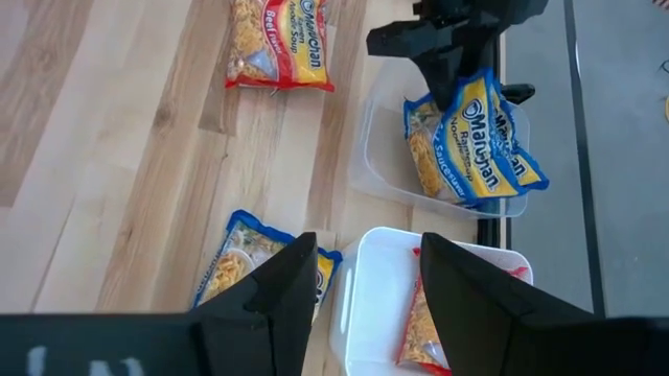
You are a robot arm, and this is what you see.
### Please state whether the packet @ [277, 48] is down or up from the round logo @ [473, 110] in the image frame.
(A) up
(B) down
A

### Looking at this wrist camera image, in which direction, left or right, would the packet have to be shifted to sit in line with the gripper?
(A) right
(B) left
A

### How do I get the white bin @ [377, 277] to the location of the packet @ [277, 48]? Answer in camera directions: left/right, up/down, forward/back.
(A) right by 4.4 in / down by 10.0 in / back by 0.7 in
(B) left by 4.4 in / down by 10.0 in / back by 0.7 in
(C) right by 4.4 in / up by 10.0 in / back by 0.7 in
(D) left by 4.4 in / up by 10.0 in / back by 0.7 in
D

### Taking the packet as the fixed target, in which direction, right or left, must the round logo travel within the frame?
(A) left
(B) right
A

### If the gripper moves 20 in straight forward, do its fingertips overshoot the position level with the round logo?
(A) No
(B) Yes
B

